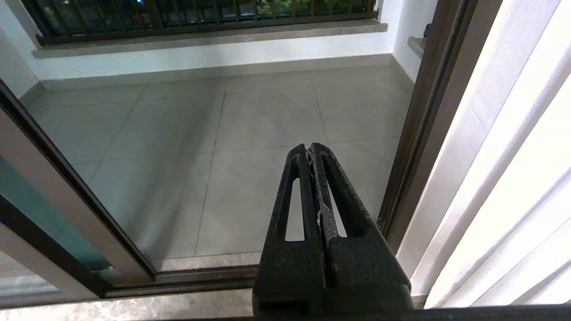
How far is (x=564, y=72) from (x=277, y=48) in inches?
77.56

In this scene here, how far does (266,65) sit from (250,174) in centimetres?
108.4

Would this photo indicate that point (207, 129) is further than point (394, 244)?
Yes

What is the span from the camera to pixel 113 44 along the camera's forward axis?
2010mm

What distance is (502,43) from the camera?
401 millimetres

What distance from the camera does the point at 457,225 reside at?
580mm

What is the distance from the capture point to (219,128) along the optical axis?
1.713m

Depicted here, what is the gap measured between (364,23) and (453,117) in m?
1.824

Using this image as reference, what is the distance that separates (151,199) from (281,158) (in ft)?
2.186

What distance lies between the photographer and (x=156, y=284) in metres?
1.044

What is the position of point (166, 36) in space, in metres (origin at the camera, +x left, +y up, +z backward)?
(0.873, 0.918, -2.068)

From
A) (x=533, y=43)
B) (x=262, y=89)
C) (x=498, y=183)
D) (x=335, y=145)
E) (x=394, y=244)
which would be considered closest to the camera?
(x=533, y=43)

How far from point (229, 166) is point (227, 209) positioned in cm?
27.5

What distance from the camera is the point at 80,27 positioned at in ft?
6.700

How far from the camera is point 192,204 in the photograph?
132.6 centimetres

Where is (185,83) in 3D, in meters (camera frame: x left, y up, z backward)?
(0.744, 0.585, -2.108)

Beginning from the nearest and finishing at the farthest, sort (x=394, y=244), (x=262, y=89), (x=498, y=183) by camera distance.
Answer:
1. (x=498, y=183)
2. (x=394, y=244)
3. (x=262, y=89)

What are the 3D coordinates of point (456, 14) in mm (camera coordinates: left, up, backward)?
(-278, 241, -460)

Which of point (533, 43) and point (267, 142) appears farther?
point (267, 142)

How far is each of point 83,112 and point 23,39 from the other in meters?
0.689

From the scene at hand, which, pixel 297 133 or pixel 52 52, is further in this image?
pixel 52 52

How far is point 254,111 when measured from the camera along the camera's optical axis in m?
1.824

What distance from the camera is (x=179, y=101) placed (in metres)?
1.931
